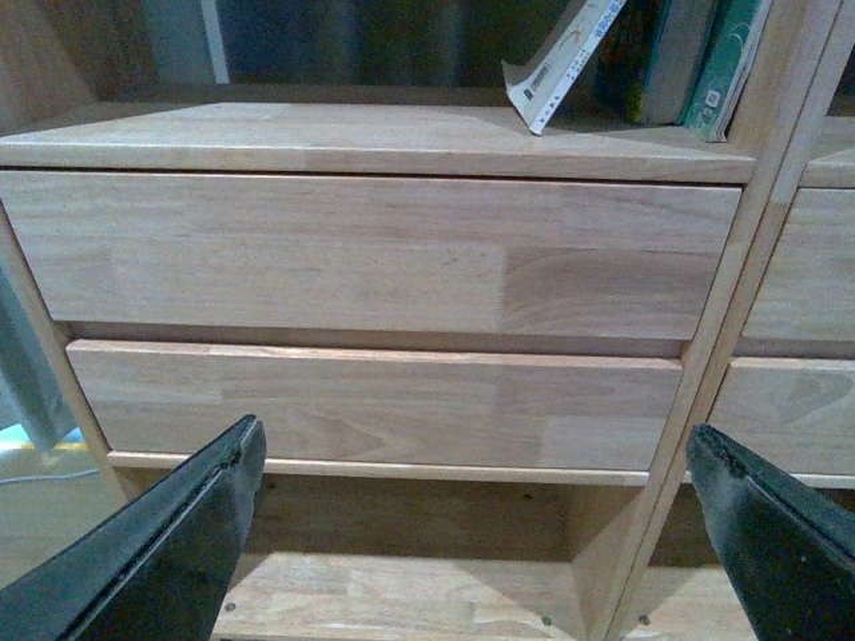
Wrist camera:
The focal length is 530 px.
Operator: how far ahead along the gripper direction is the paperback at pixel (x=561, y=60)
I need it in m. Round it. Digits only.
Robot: 0.38
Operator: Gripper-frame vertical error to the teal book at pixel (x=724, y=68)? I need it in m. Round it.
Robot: 0.04 up
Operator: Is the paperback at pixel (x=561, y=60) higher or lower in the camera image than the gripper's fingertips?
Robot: higher
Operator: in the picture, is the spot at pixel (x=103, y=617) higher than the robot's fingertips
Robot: no
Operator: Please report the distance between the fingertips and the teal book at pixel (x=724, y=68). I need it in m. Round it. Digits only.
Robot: 0.42
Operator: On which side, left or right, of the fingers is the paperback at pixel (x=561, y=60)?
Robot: right
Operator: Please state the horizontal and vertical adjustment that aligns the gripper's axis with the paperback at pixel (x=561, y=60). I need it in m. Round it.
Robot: 0.10 right; 0.04 up
